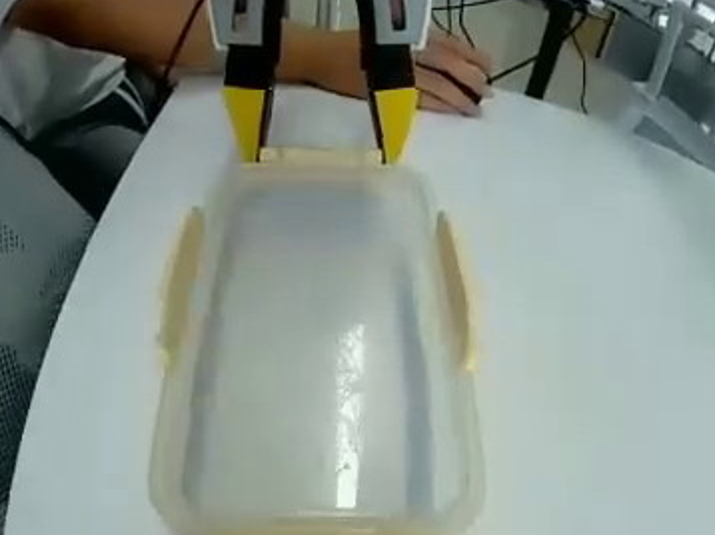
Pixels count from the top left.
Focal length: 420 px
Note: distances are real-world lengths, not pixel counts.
line length the point at column 96, row 80 to the point at column 422, row 478: 74cm
foreground pick, the point at column 60, row 290 vs the point at column 580, row 218: the point at column 60, row 290
the point at column 422, row 478 depth estimate: 17cm
depth to the point at column 442, row 374: 20cm
the point at column 544, row 424-the point at column 96, row 80 closer to camera: the point at column 544, row 424
depth of the point at column 638, row 374: 22cm
